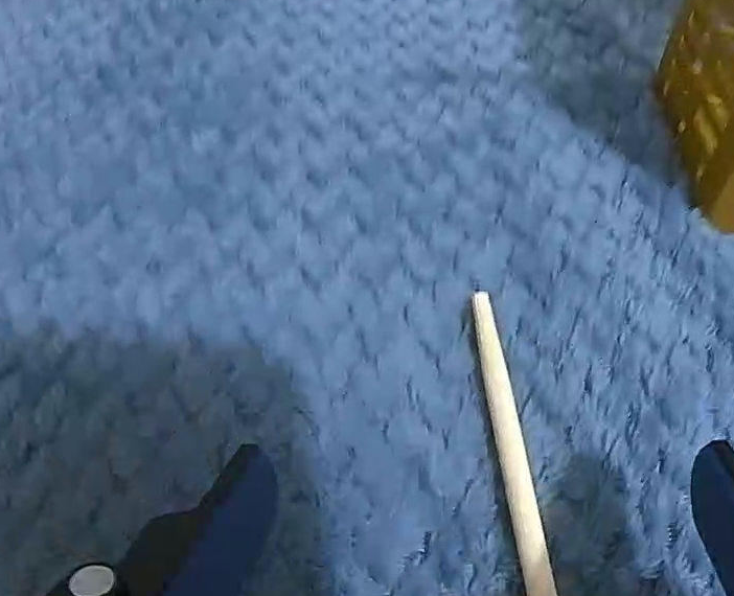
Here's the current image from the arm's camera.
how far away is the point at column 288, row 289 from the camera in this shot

16.7cm.

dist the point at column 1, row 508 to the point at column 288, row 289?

9.4cm.

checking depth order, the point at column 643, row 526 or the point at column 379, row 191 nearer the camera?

The point at column 643, row 526.

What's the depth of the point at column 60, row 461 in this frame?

14.0cm.

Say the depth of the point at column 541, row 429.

14.3cm.

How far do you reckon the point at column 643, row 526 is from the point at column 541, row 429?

3.3cm.

